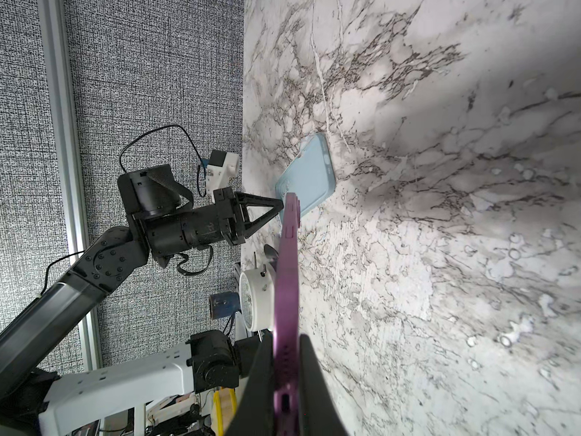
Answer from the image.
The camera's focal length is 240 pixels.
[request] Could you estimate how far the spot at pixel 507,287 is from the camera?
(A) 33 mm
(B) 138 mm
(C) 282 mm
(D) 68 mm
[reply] (B) 138 mm
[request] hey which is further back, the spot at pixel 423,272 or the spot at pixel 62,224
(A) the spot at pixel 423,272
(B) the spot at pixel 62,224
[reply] (B) the spot at pixel 62,224
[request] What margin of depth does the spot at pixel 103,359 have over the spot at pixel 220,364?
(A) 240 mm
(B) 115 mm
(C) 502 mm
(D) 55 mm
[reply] (A) 240 mm
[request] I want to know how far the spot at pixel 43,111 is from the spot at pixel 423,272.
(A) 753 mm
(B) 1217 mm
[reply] (A) 753 mm
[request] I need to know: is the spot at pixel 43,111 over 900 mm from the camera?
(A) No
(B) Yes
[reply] (A) No
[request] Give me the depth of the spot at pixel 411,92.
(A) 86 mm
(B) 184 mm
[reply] (B) 184 mm
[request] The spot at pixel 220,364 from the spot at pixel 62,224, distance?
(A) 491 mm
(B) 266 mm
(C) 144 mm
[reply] (A) 491 mm
